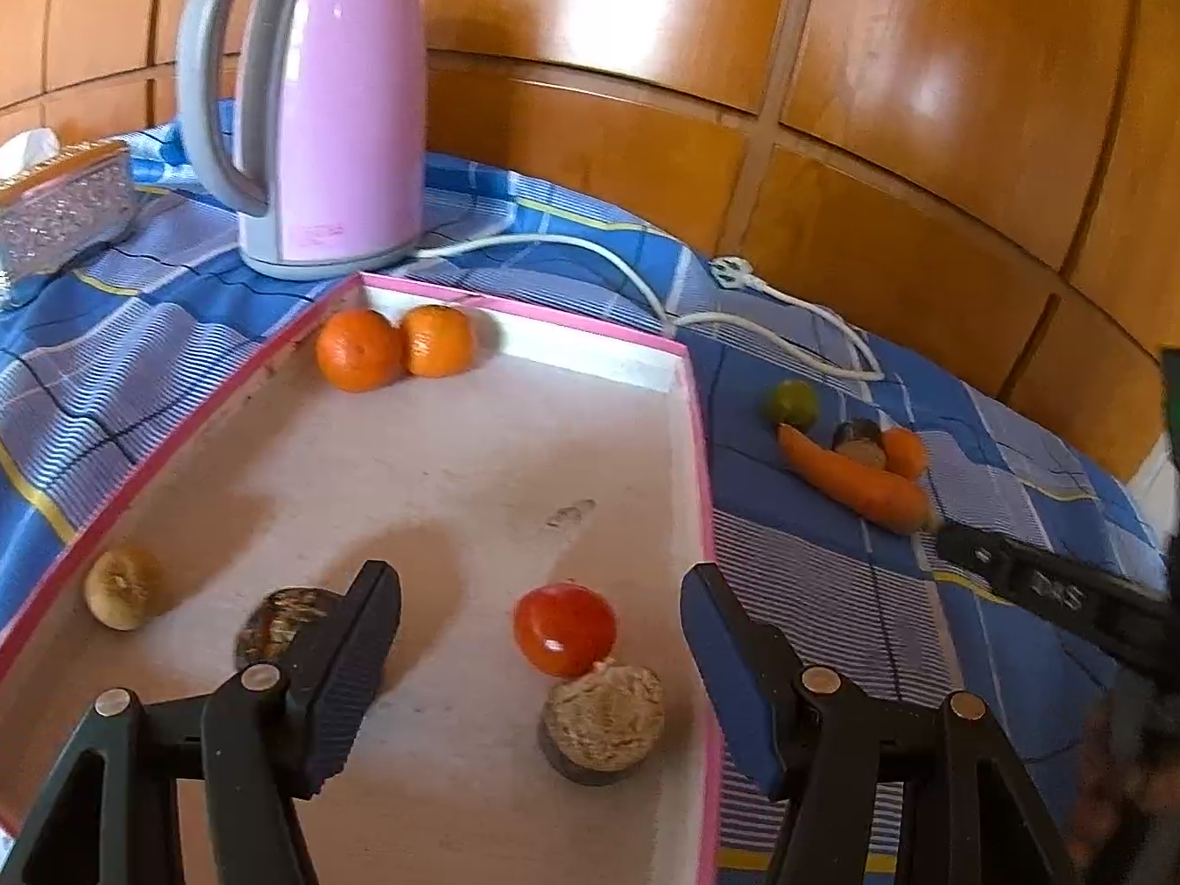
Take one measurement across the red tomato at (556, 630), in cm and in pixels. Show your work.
Actual size ≈ 2.9 cm
Opposite edges: (513, 630), (616, 630)
Apparent size = 616 - 513 = 103 px
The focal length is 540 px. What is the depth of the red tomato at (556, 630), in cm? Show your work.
Depth = focal length * actual size / apparent size = 540 * 2.9 / 103 = 15.2 cm
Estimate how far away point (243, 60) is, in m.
0.24
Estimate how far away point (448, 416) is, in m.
0.24
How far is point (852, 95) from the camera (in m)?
0.35
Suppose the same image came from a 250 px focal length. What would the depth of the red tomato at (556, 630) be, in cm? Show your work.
Depth = focal length * actual size / apparent size = 250 * 2.9 / 103 = 7.0 cm
